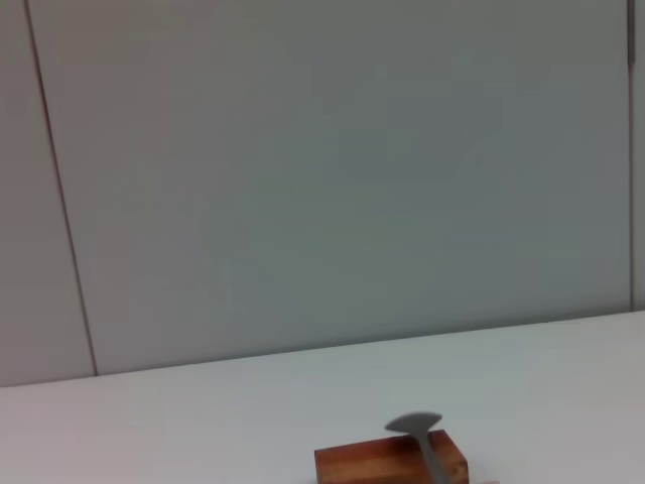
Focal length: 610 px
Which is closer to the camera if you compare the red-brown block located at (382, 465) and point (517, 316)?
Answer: red-brown block located at (382, 465)
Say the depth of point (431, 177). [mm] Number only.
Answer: 437
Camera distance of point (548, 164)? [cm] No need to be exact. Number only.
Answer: 44
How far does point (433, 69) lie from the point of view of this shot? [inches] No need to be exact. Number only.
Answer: 17
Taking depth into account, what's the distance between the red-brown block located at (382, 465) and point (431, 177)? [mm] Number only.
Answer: 234
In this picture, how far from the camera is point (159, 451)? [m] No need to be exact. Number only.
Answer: 0.33
